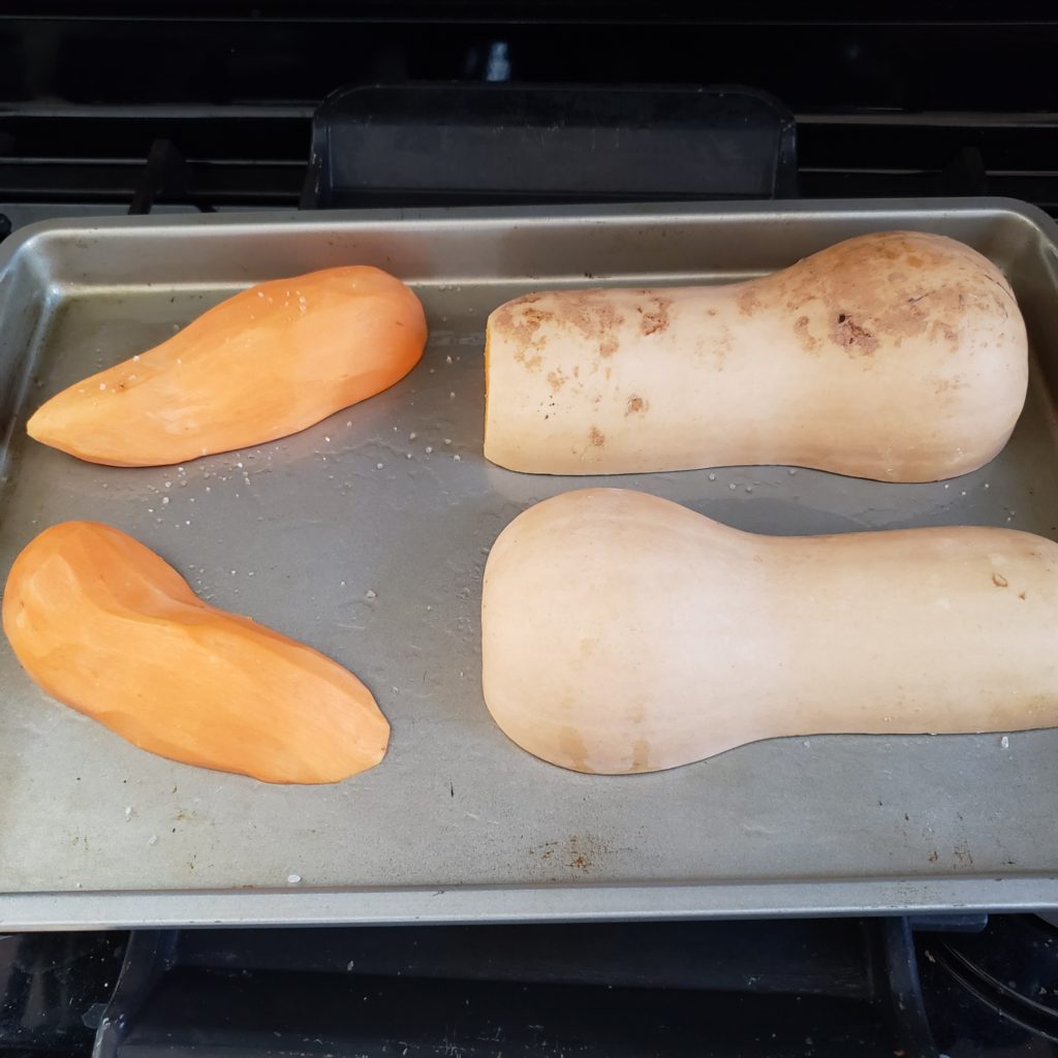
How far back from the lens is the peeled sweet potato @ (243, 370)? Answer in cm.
66.2 centimeters.
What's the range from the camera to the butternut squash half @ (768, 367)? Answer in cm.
63.7 centimeters.
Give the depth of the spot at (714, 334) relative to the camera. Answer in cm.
64.0 centimeters.
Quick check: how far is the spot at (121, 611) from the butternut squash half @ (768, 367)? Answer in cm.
27.9 centimeters.
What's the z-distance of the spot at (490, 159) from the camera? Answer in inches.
28.2 inches.
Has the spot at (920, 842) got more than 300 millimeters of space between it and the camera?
Yes.
